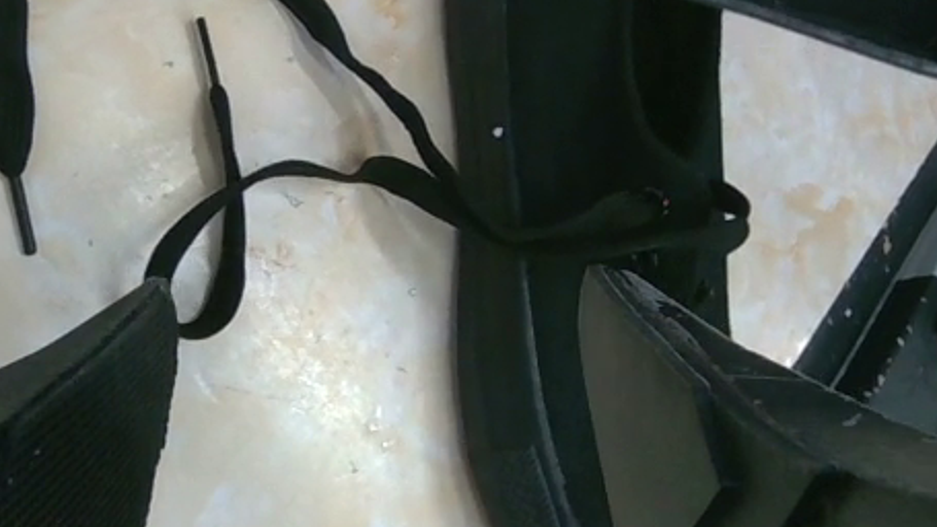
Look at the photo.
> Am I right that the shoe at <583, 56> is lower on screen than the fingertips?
No.
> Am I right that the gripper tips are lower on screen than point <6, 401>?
No.
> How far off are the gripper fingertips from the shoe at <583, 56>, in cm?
The fingertips are 14.9 cm from the shoe at <583, 56>.
